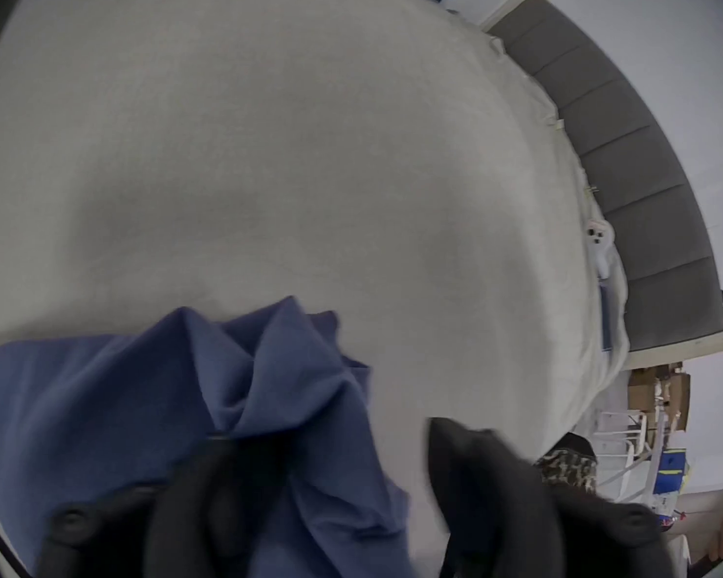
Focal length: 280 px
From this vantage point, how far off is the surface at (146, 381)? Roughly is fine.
about 10 centimeters
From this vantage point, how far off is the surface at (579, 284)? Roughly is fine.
about 37 centimeters
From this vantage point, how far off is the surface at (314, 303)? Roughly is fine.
about 15 centimeters
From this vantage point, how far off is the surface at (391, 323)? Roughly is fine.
about 18 centimeters
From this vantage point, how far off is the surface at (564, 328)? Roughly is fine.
about 31 centimeters
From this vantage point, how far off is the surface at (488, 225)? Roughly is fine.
about 26 centimeters
